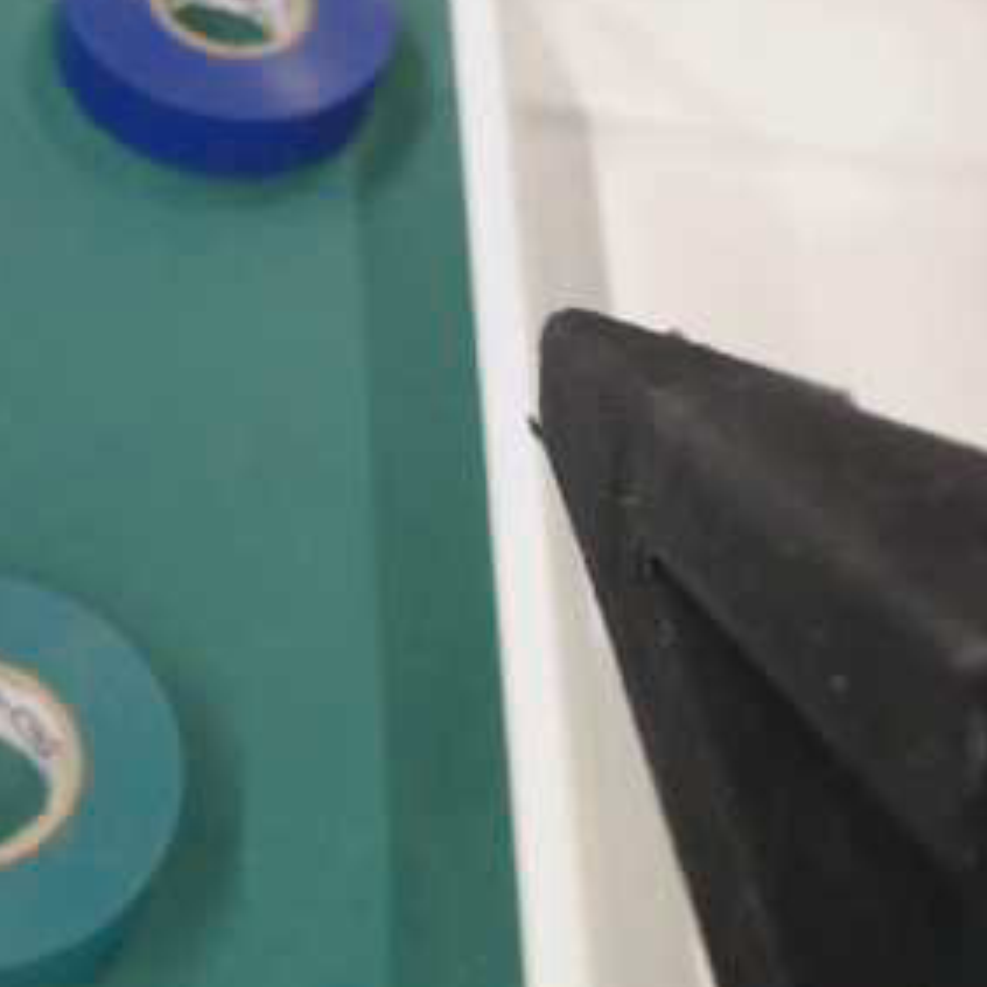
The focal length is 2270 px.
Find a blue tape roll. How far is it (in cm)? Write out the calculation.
Pixel: (271, 99)
Endpoints: (61, 29), (397, 29)
Apparent size = 397 − 61 = 336 px
Actual size ≈ 7.3 cm
Distance = focal length × actual size ÷ apparent size = 2270 × 7.3 ÷ 336 = 49.3 cm
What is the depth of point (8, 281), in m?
0.454
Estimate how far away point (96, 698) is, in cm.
38.2
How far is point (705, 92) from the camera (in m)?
0.512
